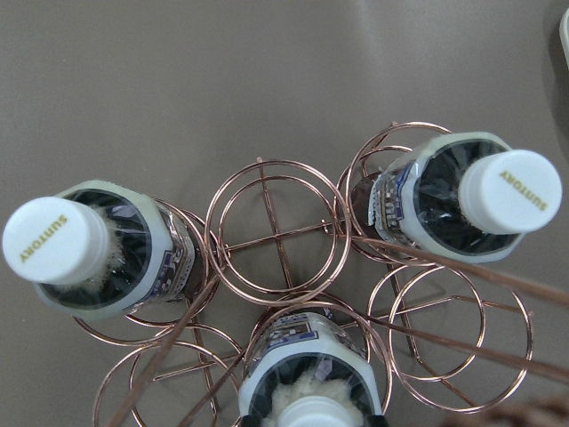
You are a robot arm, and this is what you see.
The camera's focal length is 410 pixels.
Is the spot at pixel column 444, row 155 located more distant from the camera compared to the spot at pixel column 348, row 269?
nope
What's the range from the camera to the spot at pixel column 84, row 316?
about 7 inches
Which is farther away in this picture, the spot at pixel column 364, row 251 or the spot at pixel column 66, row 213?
the spot at pixel column 364, row 251
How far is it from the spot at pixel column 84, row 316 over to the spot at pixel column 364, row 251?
about 9 inches
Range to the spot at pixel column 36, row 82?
about 14 inches
